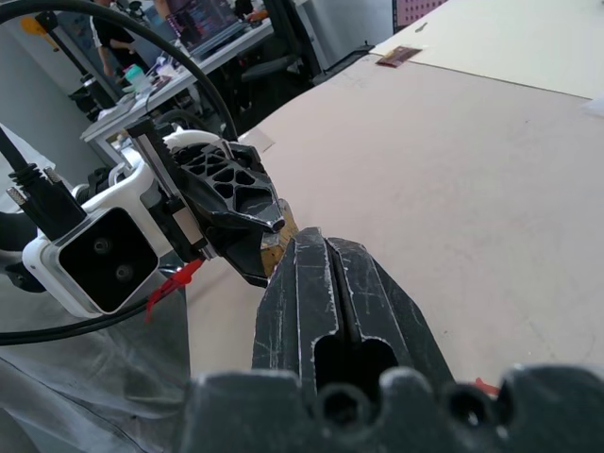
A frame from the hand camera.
**Question:** distance from camera to the surface at x=375, y=290? I need it in cm. Leave out the unit.
**Answer:** 6.9

**Question:** Compute the depth of the surface at x=238, y=253 in camera coordinates. I need it in cm. Leave out the unit.
**Answer:** 17.8

**Question:** From this vantage point, how far off is the surface at x=427, y=159? I need it in cm. Leave out the unit.
**Answer:** 32.8

**Question:** Measure how far the surface at x=427, y=159 and the surface at x=339, y=192 are from each other. I need it in cm. Leave out the unit.
**Answer:** 8.5

**Question:** depth check: the surface at x=500, y=146 vs the surface at x=153, y=269, which is farther
**Answer:** surface at x=500, y=146

**Question:** the surface at x=339, y=192 vs the surface at x=317, y=301, which is further away
**Answer:** surface at x=339, y=192

**Question:** How long would a straight line from the surface at x=153, y=269 to the surface at x=375, y=290 be? I need it in cm. Leave out the unit.
**Answer:** 14.7

**Question:** How far does the surface at x=500, y=146 sit from the surface at x=238, y=253? I need it in cm. Leave out the unit.
**Answer:** 23.4

